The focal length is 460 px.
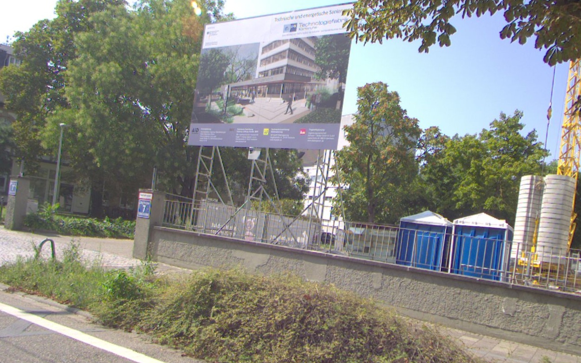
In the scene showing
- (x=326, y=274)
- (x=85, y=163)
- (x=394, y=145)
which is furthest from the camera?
(x=394, y=145)

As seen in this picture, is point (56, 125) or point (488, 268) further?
point (56, 125)

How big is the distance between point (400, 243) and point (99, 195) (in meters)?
28.7

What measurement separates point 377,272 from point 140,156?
17072 mm

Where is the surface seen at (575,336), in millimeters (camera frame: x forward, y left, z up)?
(7282, -4803, -2497)

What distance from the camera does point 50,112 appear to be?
30268 millimetres

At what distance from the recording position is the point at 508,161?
31.3 m

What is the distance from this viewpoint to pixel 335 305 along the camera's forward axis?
17.3 feet

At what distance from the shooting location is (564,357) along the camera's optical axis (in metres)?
6.93

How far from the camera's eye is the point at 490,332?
803 centimetres

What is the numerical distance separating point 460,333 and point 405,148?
3257cm

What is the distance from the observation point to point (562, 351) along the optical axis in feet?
24.1

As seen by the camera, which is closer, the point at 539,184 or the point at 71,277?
the point at 71,277

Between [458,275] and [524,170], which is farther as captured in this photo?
[524,170]

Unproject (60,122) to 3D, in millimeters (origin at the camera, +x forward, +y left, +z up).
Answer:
(27065, 12889, 3091)

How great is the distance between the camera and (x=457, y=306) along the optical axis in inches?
330

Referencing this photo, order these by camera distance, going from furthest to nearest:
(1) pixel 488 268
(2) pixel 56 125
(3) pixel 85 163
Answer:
(3) pixel 85 163, (2) pixel 56 125, (1) pixel 488 268

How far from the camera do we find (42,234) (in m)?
17.5

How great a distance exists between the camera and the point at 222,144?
43.1ft

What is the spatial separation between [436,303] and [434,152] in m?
30.6

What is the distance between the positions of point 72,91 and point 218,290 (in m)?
23.7

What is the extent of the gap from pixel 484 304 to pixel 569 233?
22.4 meters

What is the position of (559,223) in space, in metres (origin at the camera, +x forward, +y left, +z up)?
(26.00, -15.77, -2.34)
